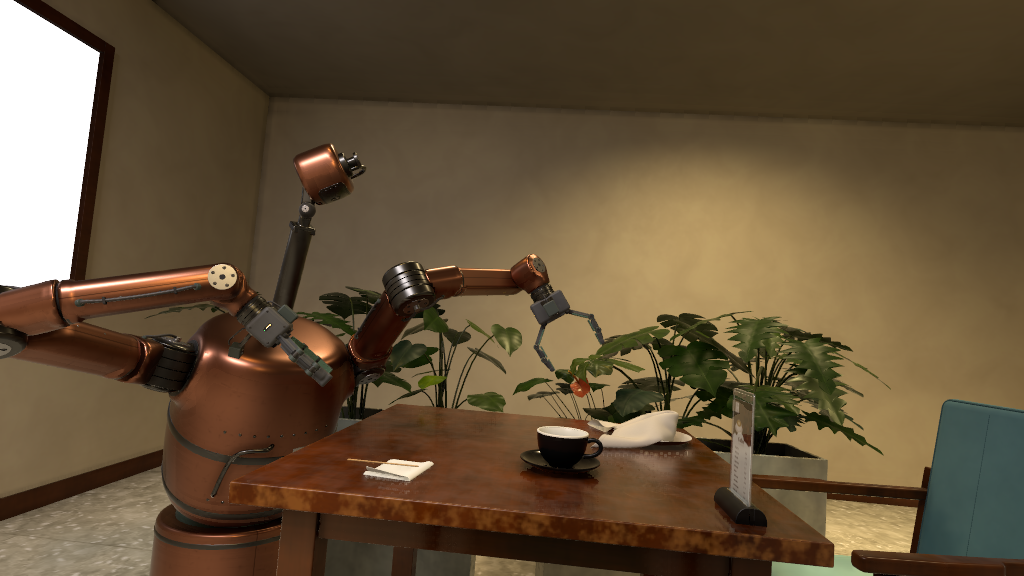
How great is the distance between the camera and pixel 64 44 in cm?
254.6

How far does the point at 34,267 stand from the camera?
247.4 cm

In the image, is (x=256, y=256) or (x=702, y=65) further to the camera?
(x=256, y=256)

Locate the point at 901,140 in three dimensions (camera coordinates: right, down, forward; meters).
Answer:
(2.805, -1.062, 3.910)

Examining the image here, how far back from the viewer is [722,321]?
12.832 feet

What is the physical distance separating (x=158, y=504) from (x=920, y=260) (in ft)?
16.283

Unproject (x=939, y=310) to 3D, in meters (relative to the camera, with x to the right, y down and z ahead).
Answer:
(2.993, 0.158, 3.801)

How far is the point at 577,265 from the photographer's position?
4025 millimetres

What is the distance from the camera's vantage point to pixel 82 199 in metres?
2.683

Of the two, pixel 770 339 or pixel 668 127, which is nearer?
pixel 770 339

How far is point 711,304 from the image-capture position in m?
3.927

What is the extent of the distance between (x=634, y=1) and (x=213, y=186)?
9.601ft

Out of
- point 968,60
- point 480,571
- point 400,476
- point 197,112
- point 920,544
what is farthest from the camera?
point 197,112

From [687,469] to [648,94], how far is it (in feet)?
10.512

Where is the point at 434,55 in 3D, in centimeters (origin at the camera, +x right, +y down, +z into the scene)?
(-49.3, -147.8, 345.0)

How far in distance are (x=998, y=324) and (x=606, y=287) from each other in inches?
106.26

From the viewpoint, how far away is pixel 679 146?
4.033 metres

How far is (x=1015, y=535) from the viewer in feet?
4.008

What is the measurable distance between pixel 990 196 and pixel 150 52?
5.522 m

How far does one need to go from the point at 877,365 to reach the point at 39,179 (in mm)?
5005

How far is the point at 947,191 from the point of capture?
385.8 cm

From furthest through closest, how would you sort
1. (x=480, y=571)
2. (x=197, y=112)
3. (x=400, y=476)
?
(x=197, y=112), (x=480, y=571), (x=400, y=476)

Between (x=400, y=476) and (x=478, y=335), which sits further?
(x=478, y=335)
